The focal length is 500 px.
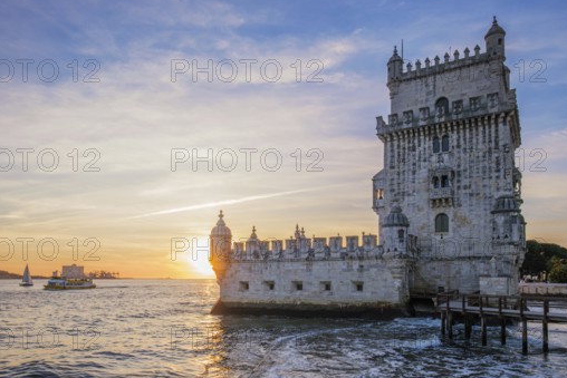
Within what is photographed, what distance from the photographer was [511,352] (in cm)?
2320

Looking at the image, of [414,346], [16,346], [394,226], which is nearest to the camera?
[414,346]

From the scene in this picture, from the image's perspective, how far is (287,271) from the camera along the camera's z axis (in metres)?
39.2

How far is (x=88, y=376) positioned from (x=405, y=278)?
21697mm

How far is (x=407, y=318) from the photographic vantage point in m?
33.9

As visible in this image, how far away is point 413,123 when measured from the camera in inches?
1507

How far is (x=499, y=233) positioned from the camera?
3302 cm

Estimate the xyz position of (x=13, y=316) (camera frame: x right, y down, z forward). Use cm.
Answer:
(-2764, 1306, 5077)

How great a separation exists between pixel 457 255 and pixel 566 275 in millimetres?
40036

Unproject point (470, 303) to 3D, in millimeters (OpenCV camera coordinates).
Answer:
(11653, 7172, 31054)

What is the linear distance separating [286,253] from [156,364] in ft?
59.3

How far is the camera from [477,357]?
22094 millimetres

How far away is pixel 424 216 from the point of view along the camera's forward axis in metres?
37.1

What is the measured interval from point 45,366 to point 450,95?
31.7 meters

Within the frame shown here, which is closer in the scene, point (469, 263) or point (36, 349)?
point (36, 349)

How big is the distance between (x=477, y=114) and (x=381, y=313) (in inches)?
612

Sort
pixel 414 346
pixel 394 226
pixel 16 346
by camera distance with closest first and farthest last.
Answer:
pixel 414 346
pixel 16 346
pixel 394 226

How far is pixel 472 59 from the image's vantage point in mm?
36691

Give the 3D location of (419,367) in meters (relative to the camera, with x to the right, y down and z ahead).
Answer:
(5.41, 7.13, 19.86)

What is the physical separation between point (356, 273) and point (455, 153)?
1137 centimetres

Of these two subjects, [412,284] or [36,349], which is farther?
[412,284]

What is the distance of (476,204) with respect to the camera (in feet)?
115
